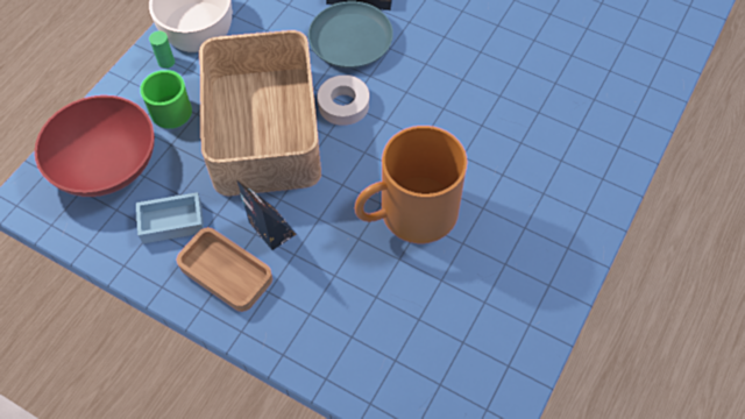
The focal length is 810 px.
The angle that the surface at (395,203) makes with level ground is 90 degrees.
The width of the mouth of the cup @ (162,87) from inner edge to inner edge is 1.9 inches.
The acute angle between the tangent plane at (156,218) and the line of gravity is 90 degrees.
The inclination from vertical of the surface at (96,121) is 45 degrees.
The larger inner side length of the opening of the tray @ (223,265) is 3.6 inches.
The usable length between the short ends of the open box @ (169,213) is 2.5 inches.
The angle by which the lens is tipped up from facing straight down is 30 degrees.
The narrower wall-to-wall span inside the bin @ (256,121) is 4.9 inches.
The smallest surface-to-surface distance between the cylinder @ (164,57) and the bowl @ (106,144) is 3.4 inches.
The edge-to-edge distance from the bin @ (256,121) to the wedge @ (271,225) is 0.8 inches.
